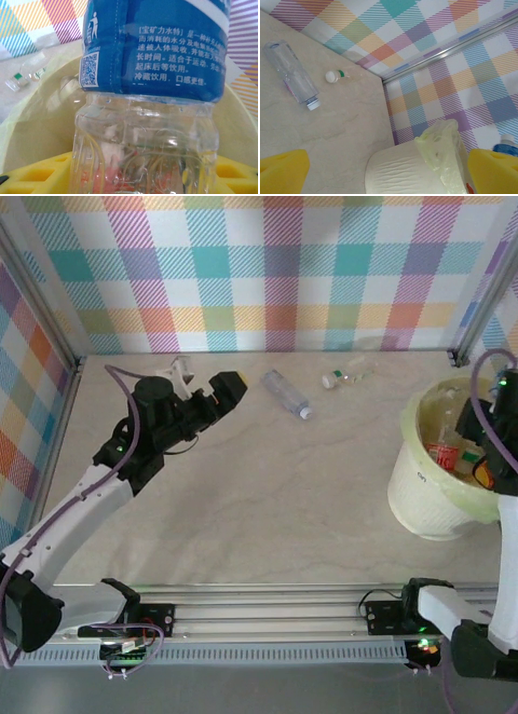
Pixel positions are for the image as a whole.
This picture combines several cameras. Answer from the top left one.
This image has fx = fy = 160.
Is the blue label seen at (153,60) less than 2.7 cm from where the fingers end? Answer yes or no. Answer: no
